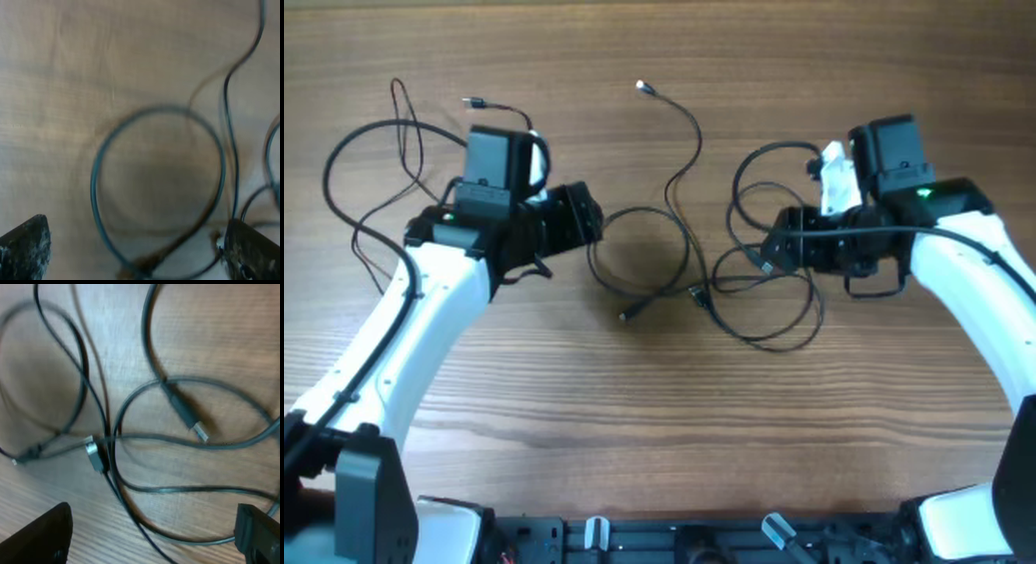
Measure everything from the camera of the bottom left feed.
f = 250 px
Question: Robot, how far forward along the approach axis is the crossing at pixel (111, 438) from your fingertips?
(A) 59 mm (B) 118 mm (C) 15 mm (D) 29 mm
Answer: B

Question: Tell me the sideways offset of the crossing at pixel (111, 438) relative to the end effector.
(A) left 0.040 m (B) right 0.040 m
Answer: A

